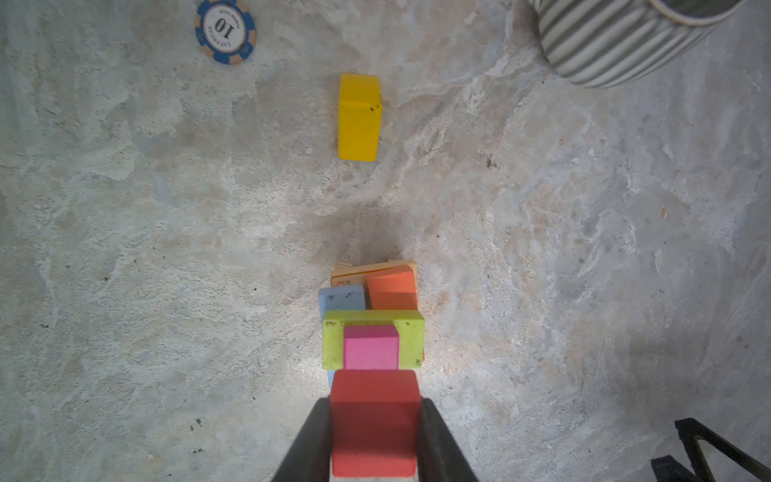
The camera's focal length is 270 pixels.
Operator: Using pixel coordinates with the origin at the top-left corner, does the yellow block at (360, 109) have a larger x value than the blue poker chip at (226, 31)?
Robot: yes
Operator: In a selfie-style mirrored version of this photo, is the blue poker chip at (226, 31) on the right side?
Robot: yes
